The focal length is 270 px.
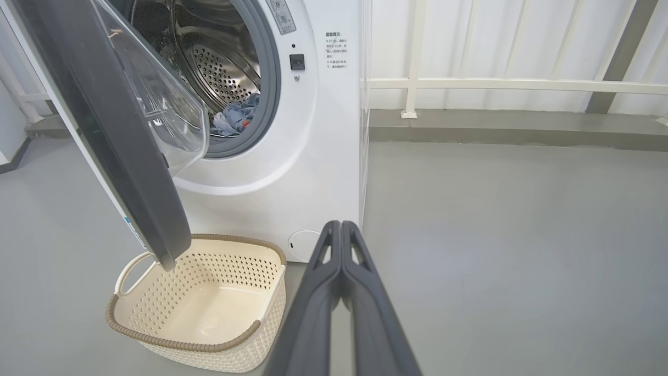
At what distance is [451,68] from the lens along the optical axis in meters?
1.132

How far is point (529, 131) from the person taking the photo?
114.3 centimetres

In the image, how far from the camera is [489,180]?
0.936 m

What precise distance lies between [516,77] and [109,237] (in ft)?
5.230

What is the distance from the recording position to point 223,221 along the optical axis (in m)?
0.585

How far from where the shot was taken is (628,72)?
1061mm

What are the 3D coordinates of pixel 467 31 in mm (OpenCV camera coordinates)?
(525, -613, 1040)

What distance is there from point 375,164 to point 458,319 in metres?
0.650

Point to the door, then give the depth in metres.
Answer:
(118, 141), 0.174 metres

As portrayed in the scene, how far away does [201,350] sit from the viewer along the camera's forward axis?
0.352 m

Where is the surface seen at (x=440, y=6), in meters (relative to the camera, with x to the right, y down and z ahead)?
(0.409, -0.694, 1.011)

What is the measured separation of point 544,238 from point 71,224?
1.373 metres

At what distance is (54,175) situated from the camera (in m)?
1.071

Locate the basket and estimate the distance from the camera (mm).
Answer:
[184, 347], 359 mm

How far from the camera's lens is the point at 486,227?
2.430ft

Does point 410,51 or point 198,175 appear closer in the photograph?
point 198,175

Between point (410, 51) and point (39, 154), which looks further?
point (39, 154)

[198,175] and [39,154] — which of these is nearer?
[198,175]

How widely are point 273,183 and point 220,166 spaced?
113 mm
